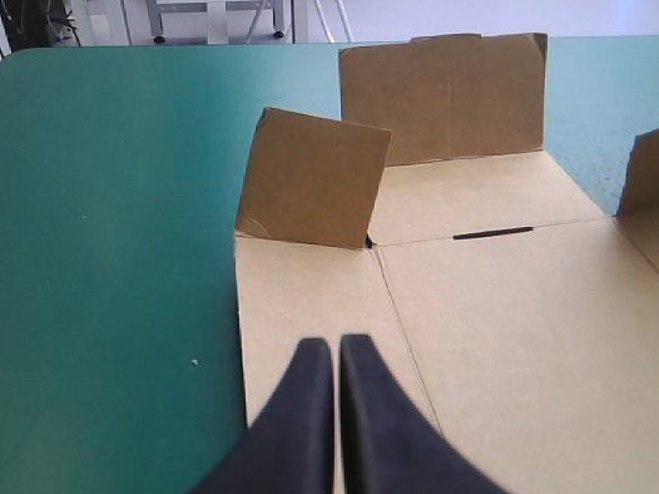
sideways move to the box at (x=558, y=334)	right: 139mm
gripper advance to level with the box at (x=558, y=334)	225mm
